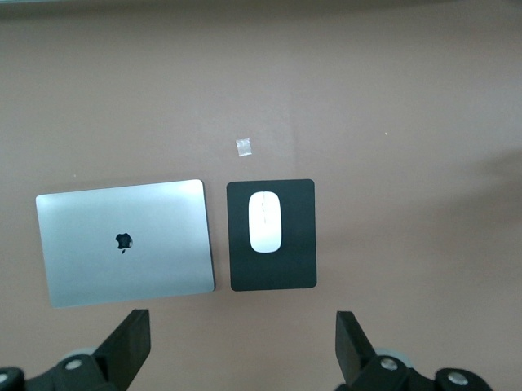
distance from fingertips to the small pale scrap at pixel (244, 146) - 44.9 centimetres
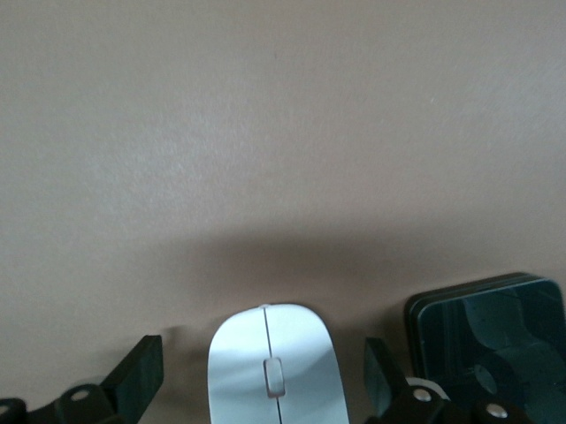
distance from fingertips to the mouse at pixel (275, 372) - 1.5 centimetres
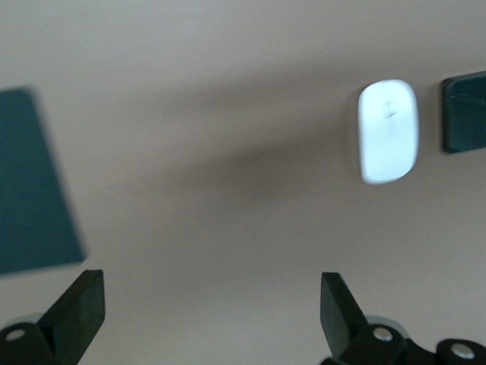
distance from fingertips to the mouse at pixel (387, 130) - 30.3 centimetres
